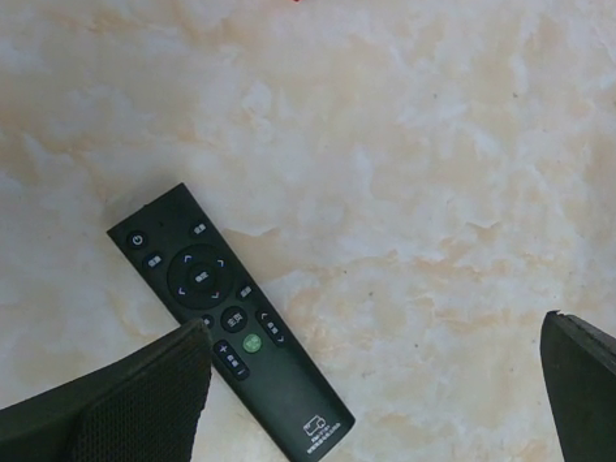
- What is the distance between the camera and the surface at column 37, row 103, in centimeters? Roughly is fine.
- 26 cm.
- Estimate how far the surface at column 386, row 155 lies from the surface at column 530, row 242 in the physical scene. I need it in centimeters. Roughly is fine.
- 12 cm.
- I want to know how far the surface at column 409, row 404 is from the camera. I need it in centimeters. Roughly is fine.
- 32 cm.
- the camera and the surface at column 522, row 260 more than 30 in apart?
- No.
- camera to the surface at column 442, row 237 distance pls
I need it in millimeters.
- 332 mm.
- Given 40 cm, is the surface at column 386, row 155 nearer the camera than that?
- Yes.
